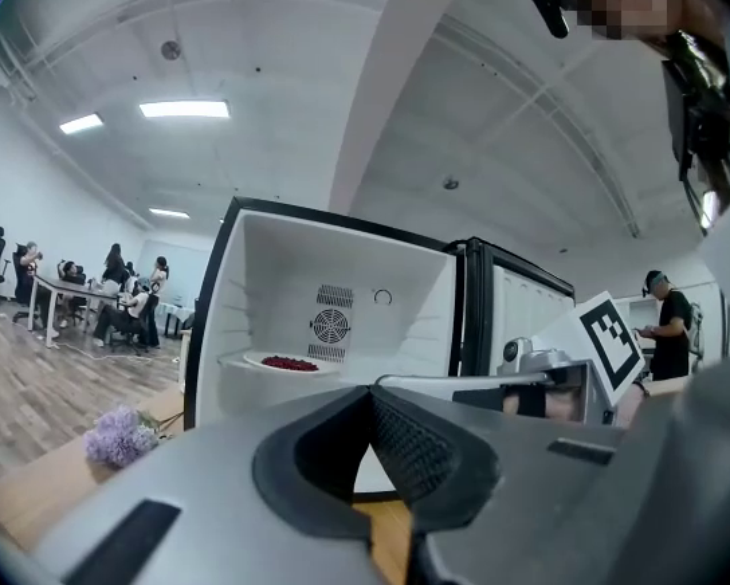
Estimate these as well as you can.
Give the depth of point (499, 238) relative to the camera. In metres, please.
3.98 m
What depth does the camera see point (303, 134) at in metres?
2.48 m
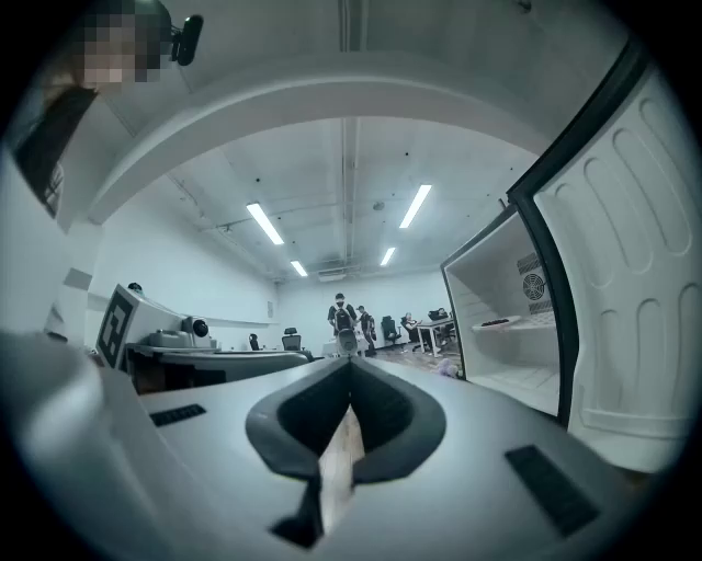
Give the depth of point (328, 286) relative to the camera. In metres, please.
5.39 m
What depth does the camera see point (296, 274) at in metres?
5.47 m
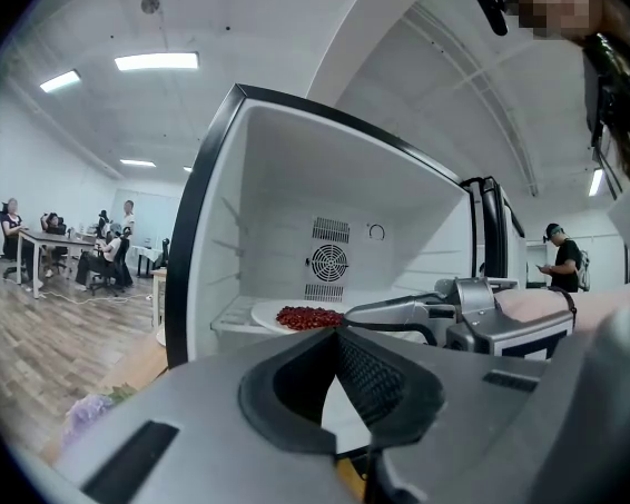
Give the depth of point (429, 267) relative to the camera. In metres, please.
0.29 m
What depth does the camera see point (340, 336) at in metres?
0.09 m
